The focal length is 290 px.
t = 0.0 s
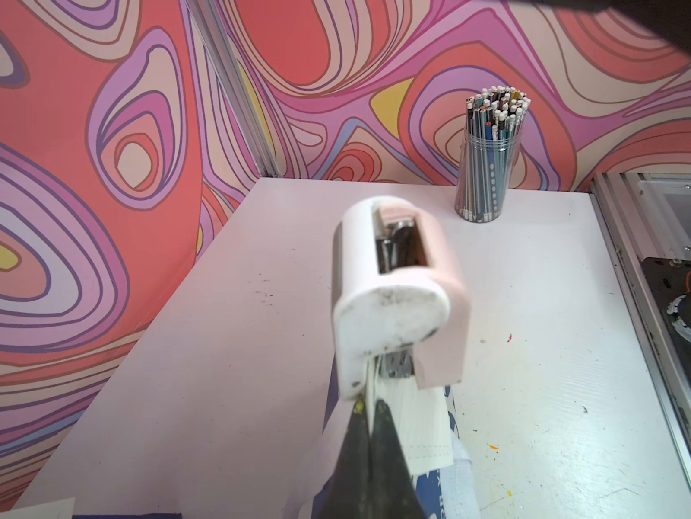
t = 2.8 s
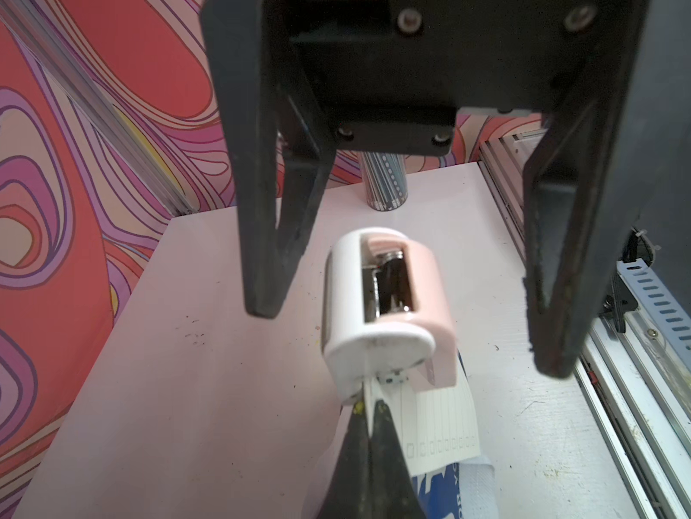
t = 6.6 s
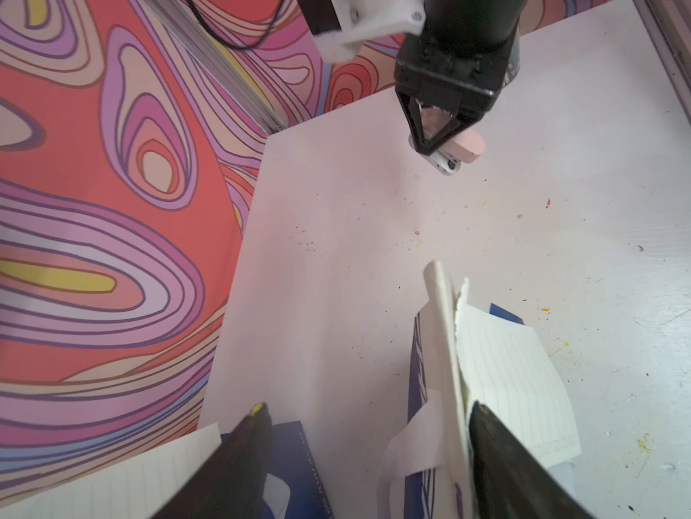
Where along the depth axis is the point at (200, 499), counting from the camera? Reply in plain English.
The range from the camera to the point at (200, 499) is 63 millimetres.
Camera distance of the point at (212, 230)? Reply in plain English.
From the viewpoint of this photo, the point at (212, 230) is 596 millimetres away.
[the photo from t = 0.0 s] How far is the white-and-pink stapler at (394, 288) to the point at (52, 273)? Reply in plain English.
The white-and-pink stapler at (394, 288) and the point at (52, 273) are 517 millimetres apart.
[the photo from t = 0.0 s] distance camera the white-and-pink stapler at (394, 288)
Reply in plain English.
In camera coordinates, the white-and-pink stapler at (394, 288) has a depth of 66 millimetres.
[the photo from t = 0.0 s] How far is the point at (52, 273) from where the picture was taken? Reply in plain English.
The point at (52, 273) sits 406 millimetres from the camera.
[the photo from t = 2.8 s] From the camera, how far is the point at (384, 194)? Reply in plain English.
Relative to the camera, the point at (384, 194) sits at a depth of 535 millimetres.
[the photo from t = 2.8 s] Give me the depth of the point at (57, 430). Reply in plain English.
From where the picture was taken, the point at (57, 430) is about 469 millimetres away.
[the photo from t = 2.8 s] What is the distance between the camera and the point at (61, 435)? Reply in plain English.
The point at (61, 435) appears at a camera distance of 450 millimetres.
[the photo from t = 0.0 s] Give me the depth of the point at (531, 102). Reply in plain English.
The point at (531, 102) lies at roughly 478 millimetres from the camera.
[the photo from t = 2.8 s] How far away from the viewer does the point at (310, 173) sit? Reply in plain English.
The point at (310, 173) has a depth from the camera of 109 millimetres.
